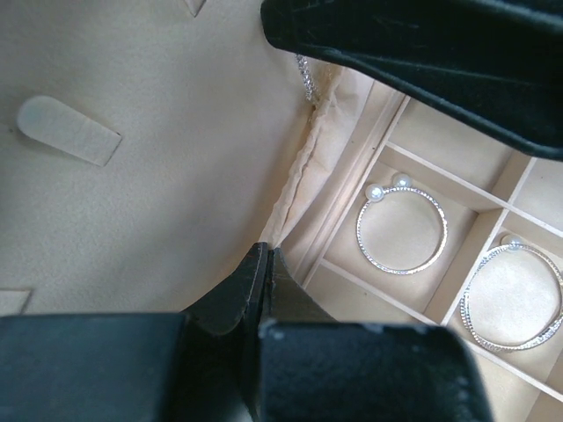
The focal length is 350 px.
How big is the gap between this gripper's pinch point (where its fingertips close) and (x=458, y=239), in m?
0.126

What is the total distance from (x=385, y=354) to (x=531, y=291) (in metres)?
0.232

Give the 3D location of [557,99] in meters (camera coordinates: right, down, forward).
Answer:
(0.056, -0.023, 0.069)

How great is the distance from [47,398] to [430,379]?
0.107 feet

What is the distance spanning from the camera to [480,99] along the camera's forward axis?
0.259ft

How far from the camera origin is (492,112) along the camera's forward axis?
0.078 metres

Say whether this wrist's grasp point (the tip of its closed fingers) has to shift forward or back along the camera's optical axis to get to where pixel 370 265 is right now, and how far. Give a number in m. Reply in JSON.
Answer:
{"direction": "forward", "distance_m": 0.057}

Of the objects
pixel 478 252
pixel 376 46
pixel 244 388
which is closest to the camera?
pixel 244 388

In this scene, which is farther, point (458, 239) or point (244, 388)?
point (458, 239)

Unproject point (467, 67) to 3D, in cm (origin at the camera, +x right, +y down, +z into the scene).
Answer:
(4.3, -3.4, 7.8)

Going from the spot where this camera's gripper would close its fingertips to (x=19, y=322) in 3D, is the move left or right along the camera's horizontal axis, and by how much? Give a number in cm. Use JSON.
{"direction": "left", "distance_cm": 2.0}

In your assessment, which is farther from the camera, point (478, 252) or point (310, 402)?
point (478, 252)

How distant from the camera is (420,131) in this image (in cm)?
20.9

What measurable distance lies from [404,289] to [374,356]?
7.44 inches

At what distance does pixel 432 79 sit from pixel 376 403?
3.14 inches

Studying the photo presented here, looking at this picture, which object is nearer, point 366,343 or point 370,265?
point 366,343

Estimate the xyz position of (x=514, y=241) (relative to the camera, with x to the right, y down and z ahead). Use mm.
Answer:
(140, 16, 205)

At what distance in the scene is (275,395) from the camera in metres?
0.029

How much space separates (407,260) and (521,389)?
0.114m

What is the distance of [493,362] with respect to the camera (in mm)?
214

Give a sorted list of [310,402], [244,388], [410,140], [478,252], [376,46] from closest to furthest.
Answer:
[310,402], [244,388], [376,46], [478,252], [410,140]

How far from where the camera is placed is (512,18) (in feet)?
0.223

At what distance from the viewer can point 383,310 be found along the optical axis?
0.667 ft

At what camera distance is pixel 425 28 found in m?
0.079

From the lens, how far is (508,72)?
73mm

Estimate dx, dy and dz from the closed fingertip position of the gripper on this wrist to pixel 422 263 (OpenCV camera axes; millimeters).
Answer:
(91, 12, 58)

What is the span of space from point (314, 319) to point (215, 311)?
0.074ft
